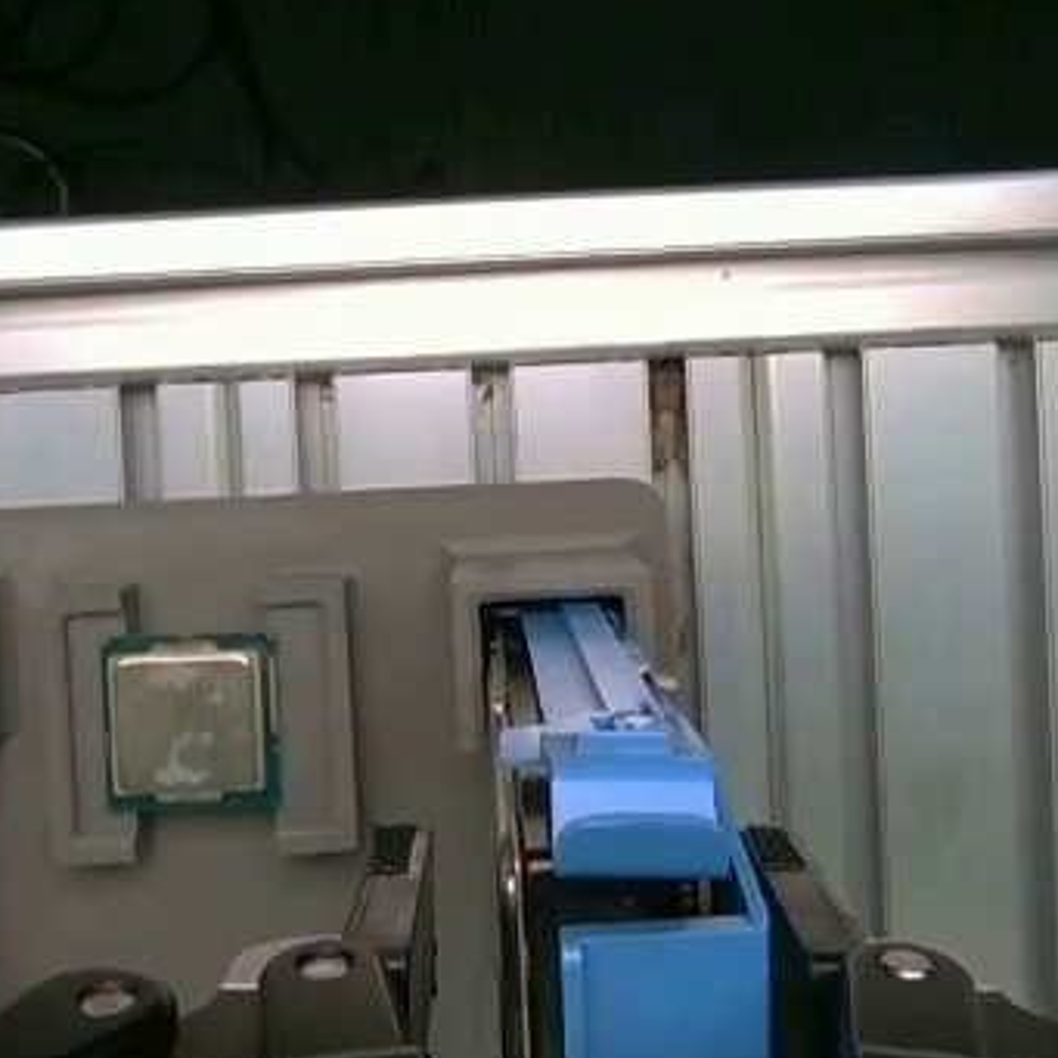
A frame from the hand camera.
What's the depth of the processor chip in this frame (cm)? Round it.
About 26 centimeters.
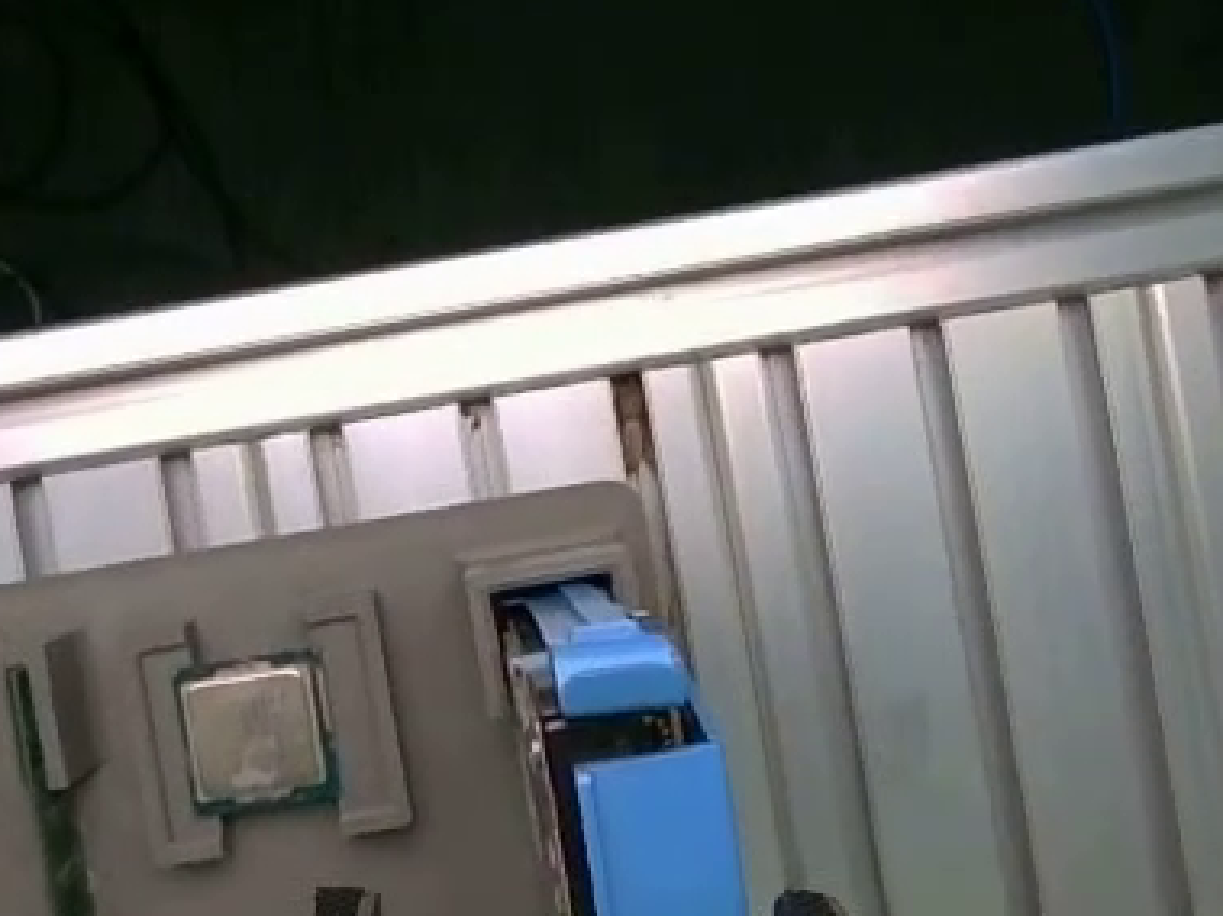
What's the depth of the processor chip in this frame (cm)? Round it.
About 31 centimeters.
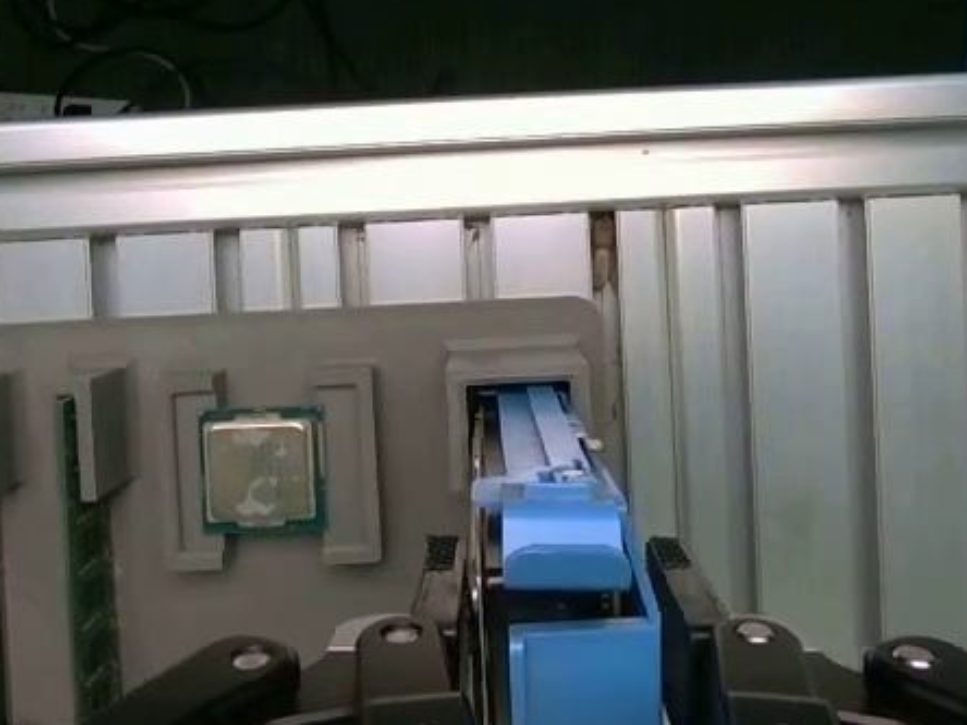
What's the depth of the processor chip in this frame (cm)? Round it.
About 25 centimeters.
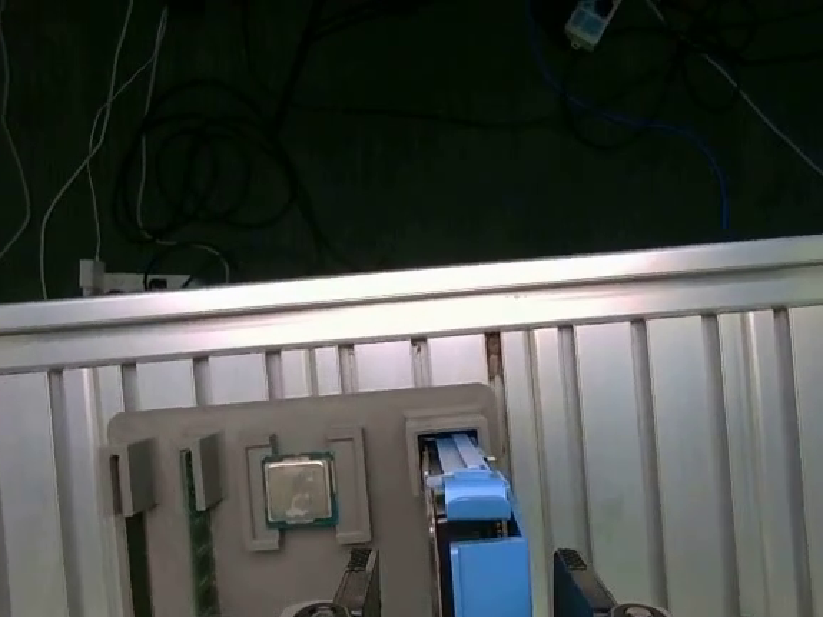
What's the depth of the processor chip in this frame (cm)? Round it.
About 29 centimeters.
